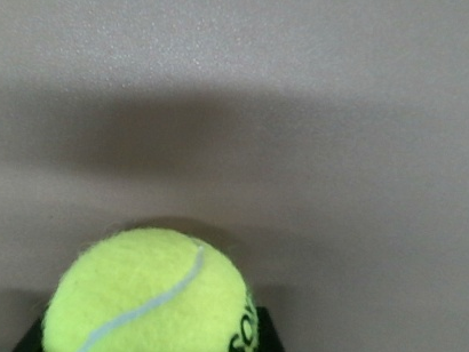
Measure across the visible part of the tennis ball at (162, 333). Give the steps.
Physical span ≈ 6.0 cm
Opposite edges: (44, 333), (256, 333)
Apparent span = 256 - 44 = 212 px
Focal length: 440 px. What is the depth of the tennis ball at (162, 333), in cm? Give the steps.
Distance from the camera = focal length × physical span / apparent span = 440 × 6.0 / 212 = 12.5 cm
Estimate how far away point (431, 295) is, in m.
0.171
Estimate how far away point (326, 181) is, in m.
0.164
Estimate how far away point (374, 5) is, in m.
0.155
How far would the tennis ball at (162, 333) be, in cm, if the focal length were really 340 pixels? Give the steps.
Distance from the camera = focal length × physical span / apparent span = 340 × 6.0 / 212 = 9.6 cm
